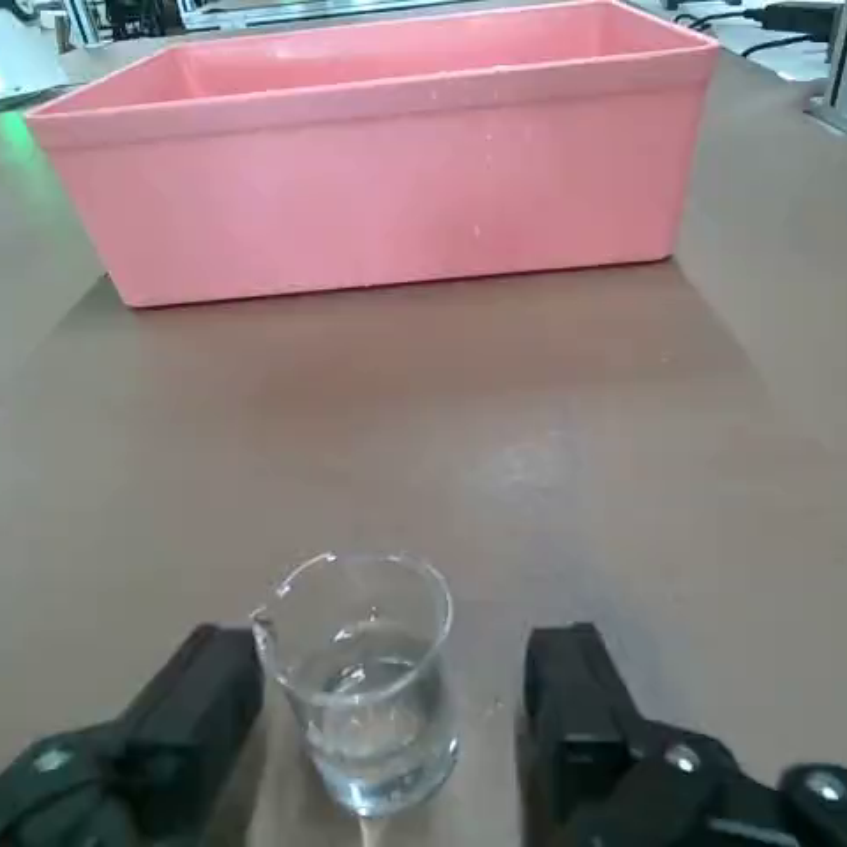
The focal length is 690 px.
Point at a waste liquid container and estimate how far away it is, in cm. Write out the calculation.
Location: (385, 142)
Endpoints: (63, 183), (698, 122)
Apparent size = sqrt((698 - 63)^2 + (183 - 122)^2) = 638 px
Real size: about 30.2 cm
Distance from the camera = focal length * real size / apparent size = 690 * 30.2 / 638 = 32.7 cm
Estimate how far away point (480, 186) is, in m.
0.33
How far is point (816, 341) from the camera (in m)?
0.29
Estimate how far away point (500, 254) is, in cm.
35.7
